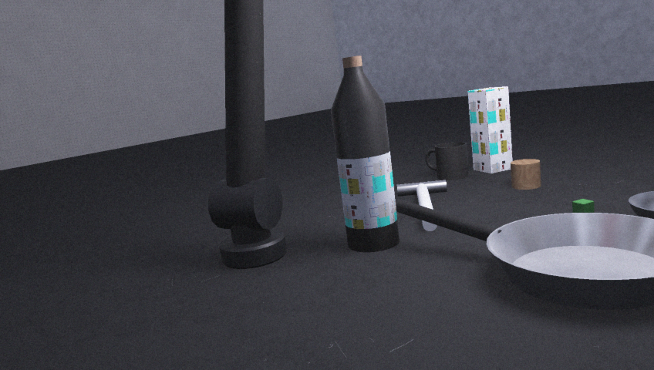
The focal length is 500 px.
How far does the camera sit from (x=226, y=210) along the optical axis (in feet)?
2.639

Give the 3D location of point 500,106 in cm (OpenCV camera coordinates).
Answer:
(42.8, -19.3, 122.6)

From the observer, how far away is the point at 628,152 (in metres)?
1.284

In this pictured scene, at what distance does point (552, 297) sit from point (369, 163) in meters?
0.329

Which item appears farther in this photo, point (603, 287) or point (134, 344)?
point (134, 344)

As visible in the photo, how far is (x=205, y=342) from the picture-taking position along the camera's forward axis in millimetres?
581

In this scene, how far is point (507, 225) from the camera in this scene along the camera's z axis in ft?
2.333

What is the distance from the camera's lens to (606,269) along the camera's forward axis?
2.041 feet

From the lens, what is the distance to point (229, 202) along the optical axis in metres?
0.801

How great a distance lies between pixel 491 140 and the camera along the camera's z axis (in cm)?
123.2

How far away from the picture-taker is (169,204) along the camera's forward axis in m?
1.400

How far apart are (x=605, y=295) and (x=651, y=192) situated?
0.377m

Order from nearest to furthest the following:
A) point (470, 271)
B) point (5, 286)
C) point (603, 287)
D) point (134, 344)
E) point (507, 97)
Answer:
point (603, 287) < point (134, 344) < point (470, 271) < point (5, 286) < point (507, 97)

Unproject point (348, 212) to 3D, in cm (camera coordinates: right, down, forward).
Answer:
(3.6, 4.5, 81.0)

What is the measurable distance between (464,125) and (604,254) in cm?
169.9

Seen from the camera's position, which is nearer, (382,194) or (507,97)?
(382,194)

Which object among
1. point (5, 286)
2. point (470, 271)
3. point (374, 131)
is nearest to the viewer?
point (470, 271)

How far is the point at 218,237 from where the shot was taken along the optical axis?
1005mm

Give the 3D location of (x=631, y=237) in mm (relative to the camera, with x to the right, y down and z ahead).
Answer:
(412, 71, 672)

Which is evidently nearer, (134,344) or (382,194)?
(134,344)

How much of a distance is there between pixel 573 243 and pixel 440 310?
26.2 cm

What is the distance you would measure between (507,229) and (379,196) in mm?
198

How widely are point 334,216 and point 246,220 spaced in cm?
29.3
